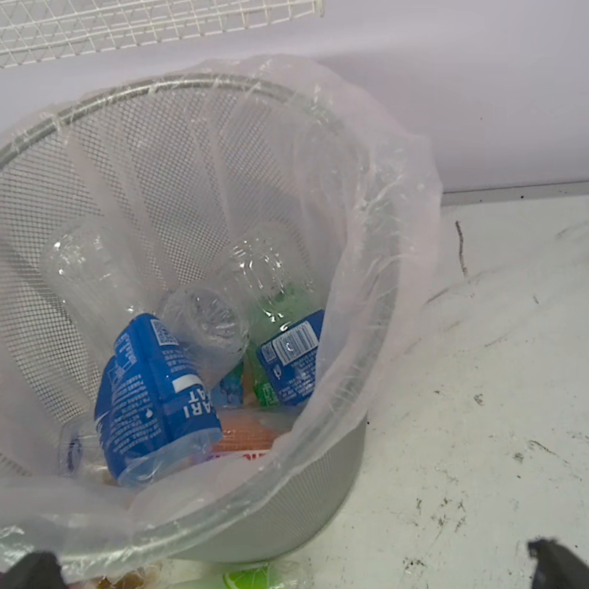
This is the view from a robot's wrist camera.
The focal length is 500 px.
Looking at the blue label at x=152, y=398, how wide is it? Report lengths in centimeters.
6.8

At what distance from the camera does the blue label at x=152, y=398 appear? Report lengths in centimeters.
26.9

